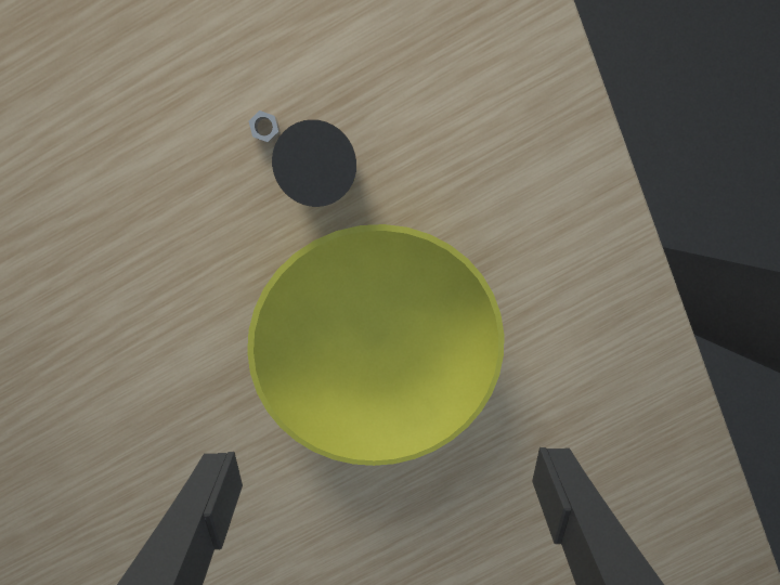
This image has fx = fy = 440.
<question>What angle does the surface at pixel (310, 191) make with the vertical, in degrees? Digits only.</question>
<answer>90</answer>
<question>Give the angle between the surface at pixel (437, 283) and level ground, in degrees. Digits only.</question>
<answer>35</answer>
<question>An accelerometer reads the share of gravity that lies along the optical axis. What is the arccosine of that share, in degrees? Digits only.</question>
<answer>15</answer>
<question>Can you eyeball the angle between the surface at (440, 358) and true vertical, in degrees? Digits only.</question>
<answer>67</answer>
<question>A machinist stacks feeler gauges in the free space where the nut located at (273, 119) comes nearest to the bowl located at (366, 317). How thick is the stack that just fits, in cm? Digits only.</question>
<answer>5.6</answer>
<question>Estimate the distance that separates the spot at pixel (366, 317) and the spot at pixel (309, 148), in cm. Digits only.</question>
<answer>10.0</answer>
